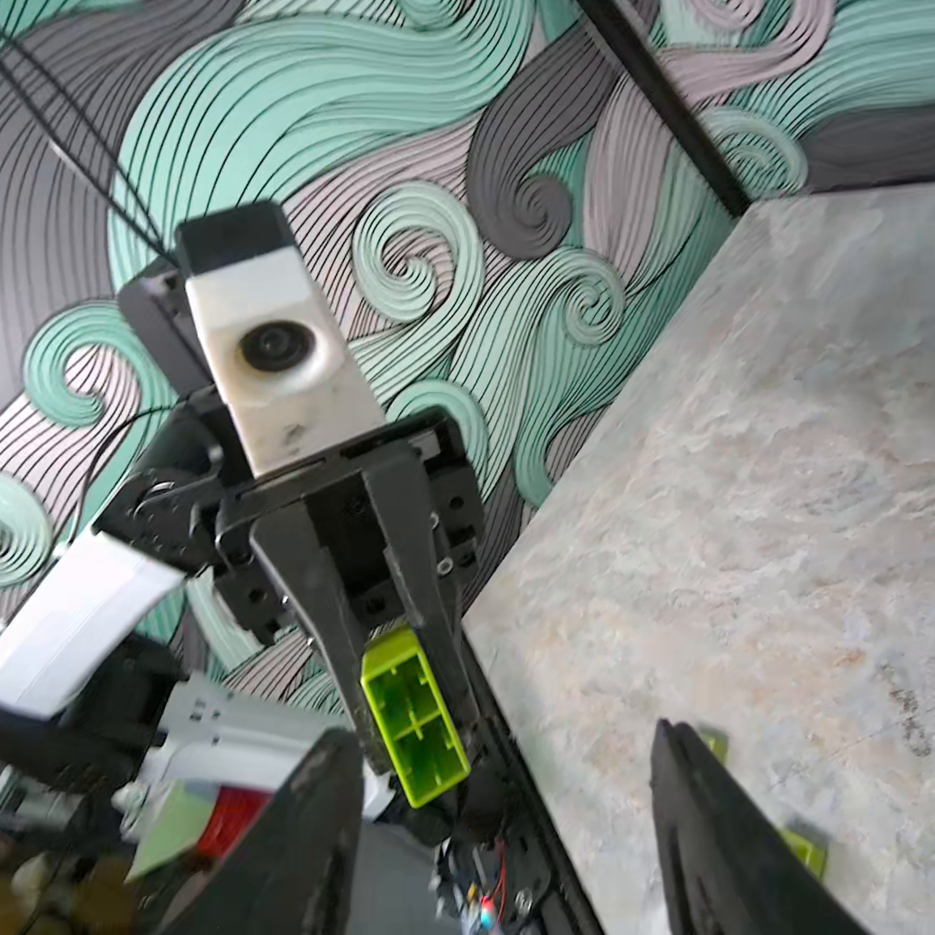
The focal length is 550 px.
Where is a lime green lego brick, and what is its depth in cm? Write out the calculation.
Position in the image: (408, 707)
Opposite edges: (379, 729), (444, 703)
Span in pixels = √((444 − 379)² + (729 − 703)²) = 70 px
True span ≈ 1.8 cm
Depth = focal length × true span ÷ span in pixels = 550 × 1.8 ÷ 70 = 14.1 cm
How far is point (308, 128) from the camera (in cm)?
63.7
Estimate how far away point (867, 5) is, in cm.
49.8
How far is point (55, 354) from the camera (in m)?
0.61
